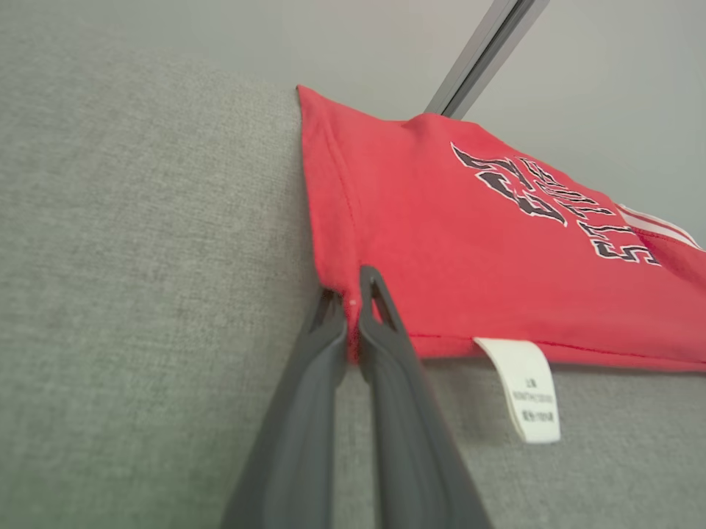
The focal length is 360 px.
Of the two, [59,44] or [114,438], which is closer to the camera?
[114,438]

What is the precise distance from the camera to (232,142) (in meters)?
0.16

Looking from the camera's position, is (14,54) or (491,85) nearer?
(14,54)

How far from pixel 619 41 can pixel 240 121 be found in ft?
1.83

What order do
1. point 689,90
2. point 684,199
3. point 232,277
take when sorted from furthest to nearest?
point 684,199
point 689,90
point 232,277

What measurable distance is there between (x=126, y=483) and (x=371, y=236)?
0.354ft

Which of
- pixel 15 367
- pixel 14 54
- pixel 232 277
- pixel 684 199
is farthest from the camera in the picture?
pixel 684 199

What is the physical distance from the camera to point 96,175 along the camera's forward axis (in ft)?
0.40

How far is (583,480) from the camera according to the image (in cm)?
12.4

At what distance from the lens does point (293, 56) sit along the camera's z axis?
477 mm

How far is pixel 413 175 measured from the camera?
188 mm

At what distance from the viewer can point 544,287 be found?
0.17m

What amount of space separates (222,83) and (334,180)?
0.10 meters

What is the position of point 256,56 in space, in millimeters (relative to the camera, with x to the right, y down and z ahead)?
(-131, -281, 476)

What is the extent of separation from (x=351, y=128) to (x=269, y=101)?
0.05 m

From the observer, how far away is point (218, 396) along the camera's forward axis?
0.10 m

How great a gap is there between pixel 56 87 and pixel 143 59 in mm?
52

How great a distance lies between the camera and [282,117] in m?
0.20

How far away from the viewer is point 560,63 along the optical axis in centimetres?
48.6

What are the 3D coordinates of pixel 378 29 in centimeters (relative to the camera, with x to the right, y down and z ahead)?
(3.2, -30.5, 45.4)

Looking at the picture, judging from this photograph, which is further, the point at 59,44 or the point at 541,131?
the point at 541,131

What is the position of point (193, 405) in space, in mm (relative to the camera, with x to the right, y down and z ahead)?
(-40, 36, 92)

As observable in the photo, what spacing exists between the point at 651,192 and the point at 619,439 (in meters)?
0.73
